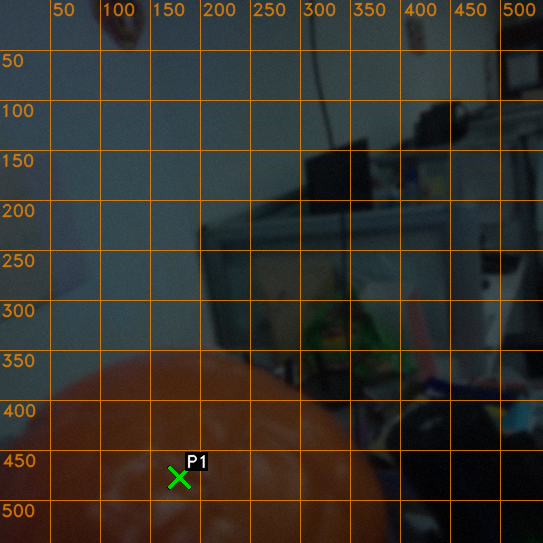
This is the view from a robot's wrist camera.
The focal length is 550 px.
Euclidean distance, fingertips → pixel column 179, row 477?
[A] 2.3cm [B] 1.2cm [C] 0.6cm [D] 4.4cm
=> A
